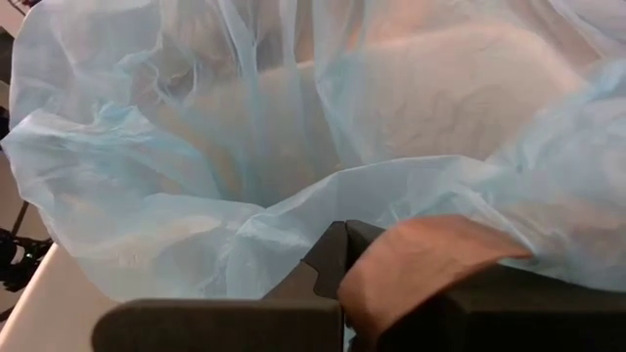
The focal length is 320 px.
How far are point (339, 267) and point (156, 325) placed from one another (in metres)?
0.043

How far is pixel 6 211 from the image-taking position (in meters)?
2.550

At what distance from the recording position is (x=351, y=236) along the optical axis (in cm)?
9.0

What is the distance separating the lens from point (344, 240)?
0.087 metres

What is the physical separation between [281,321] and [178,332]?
0.012 metres

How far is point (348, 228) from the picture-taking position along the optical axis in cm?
9.6

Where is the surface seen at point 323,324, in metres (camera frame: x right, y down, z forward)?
(0.001, 0.017, 0.036)

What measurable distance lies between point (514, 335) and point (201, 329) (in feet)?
0.113

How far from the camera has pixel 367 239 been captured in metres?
0.083

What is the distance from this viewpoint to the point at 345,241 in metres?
0.086

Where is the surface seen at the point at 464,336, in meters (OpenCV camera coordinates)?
(0.016, 0.017, 0.034)

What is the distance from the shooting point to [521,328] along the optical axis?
1.31 inches

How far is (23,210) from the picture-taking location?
2464 mm

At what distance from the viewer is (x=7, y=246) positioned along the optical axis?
585 millimetres

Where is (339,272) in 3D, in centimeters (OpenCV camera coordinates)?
(0.6, 2.1, 6.9)
